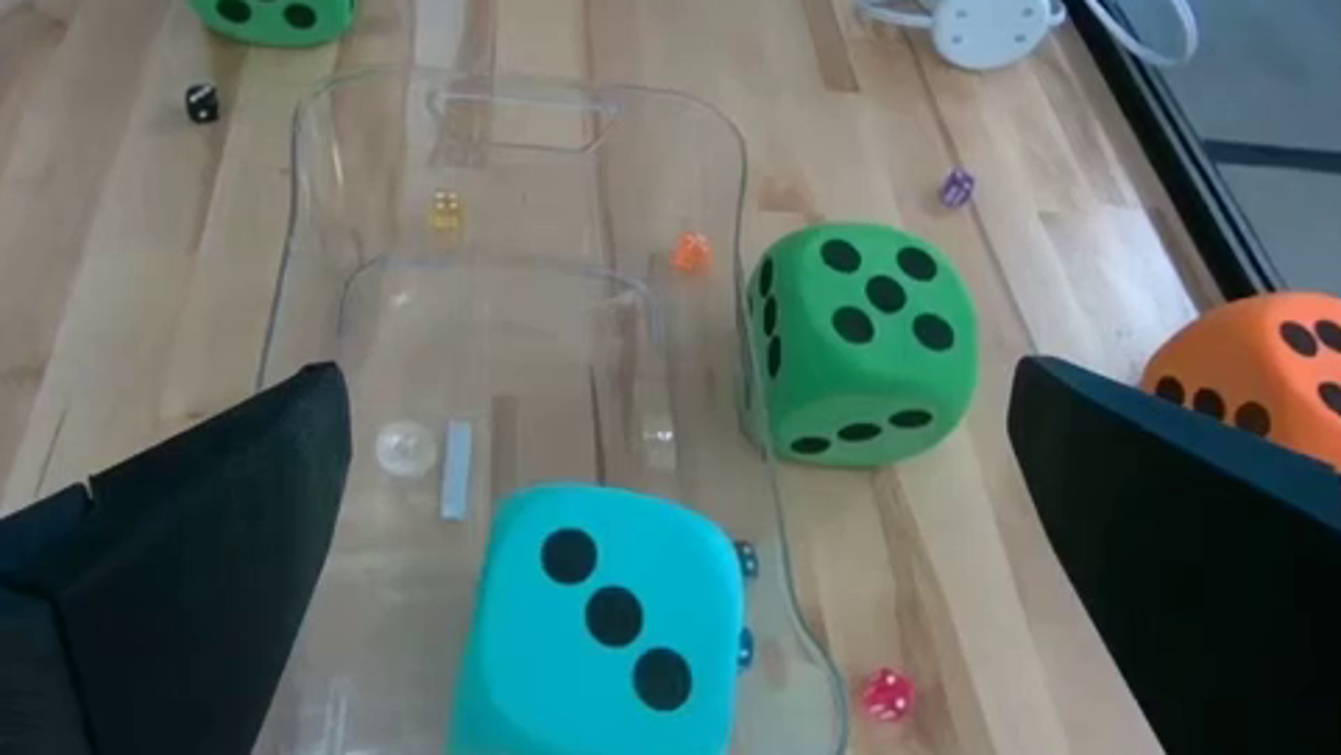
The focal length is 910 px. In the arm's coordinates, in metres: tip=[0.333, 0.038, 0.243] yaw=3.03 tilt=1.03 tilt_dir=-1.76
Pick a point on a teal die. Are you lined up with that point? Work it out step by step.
Teal die: at (600, 628)
Spot straight below the gripper: (579, 725)
Offset right in the image ≈ 0.005 m
Offset up in the image ≈ 0.026 m
Image right, in the arm's axes = (cos(yaw), sin(yaw)) = (cos(3.03), sin(3.03)) = (-0.994, 0.111)
Image up, in the arm's axes = (-sin(yaw), cos(yaw)) = (-0.111, -0.994)
Move = offset right * image right + offset up * image up = 0.005 * (-0.994, 0.111) + 0.026 * (-0.111, -0.994) = (-0.008, -0.025) m
Goal = tip + move = (0.333, 0.038) + (-0.008, -0.025) = (0.325, 0.013) m
Distance to move = sqrt((-0.008)^2 + (-0.025)^2) = 0.026 m
Lined up (within 0.02 m)? 0.026 >= 0.02, so no
